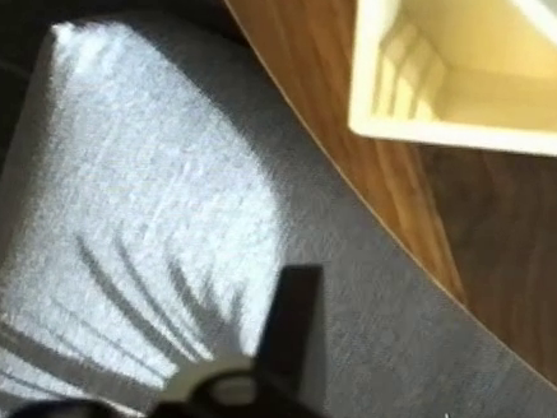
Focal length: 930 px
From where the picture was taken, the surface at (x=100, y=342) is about 105.4cm away.
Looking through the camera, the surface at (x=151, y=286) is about 101.9cm away.
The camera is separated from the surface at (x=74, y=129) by 100.5cm.
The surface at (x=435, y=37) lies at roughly 24.4cm from the camera.
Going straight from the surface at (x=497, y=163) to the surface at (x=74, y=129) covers 79.9cm.
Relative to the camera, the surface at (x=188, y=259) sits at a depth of 100.3cm.
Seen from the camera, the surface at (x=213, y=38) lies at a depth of 107.6cm.
